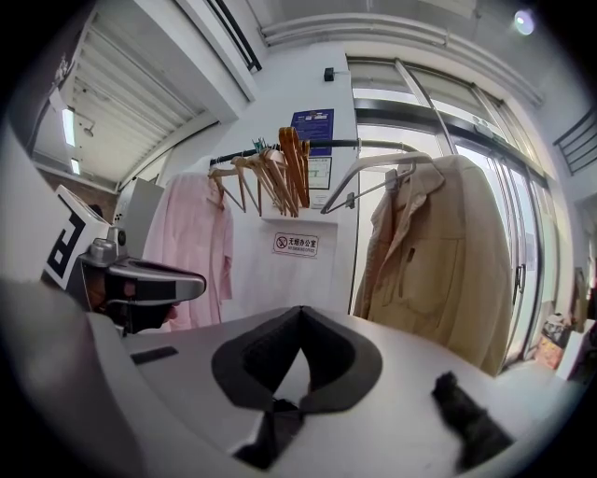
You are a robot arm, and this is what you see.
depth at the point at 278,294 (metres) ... 0.733
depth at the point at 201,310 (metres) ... 0.457
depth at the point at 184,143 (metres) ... 1.354
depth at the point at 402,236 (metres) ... 0.269
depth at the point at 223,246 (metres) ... 0.669
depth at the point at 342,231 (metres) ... 0.665
